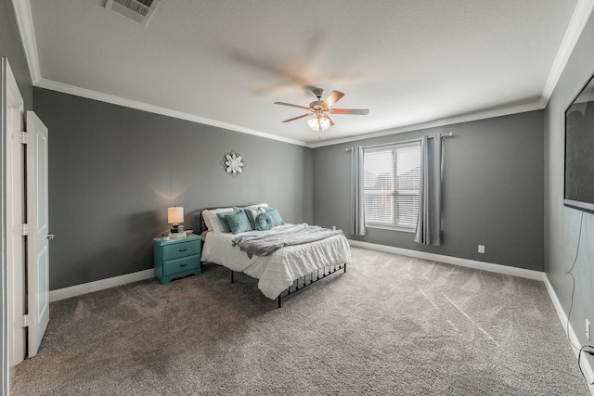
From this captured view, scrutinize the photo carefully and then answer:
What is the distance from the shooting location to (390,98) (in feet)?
11.1

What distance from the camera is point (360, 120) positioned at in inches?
171

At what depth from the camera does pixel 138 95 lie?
3334mm

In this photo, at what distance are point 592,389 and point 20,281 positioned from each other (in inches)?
164

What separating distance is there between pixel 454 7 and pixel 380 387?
2.68 meters

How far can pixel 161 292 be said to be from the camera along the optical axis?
10.5ft

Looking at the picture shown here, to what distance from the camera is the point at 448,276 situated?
3719 millimetres

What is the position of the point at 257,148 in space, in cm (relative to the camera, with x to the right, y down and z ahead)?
(-84, -105, 523)

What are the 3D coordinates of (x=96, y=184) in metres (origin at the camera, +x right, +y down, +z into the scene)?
(-2.66, -0.18, 3.25)

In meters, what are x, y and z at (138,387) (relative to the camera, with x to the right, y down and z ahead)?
(-1.08, 1.29, 1.67)

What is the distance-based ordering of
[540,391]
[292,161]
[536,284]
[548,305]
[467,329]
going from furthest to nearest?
[292,161], [536,284], [548,305], [467,329], [540,391]

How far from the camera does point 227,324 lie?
2.44 metres

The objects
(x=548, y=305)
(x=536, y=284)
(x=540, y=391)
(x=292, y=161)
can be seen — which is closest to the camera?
(x=540, y=391)

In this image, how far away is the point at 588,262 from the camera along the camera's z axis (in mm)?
1739

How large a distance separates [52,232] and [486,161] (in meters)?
6.21

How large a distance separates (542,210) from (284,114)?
411cm

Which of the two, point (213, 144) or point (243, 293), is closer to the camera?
point (243, 293)

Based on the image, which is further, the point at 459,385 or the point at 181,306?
the point at 181,306

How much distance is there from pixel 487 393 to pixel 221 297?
103 inches

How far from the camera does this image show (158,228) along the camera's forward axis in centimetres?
382

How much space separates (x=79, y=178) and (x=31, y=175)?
131cm

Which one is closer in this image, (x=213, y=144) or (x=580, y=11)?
(x=580, y=11)

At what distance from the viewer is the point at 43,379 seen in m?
1.74
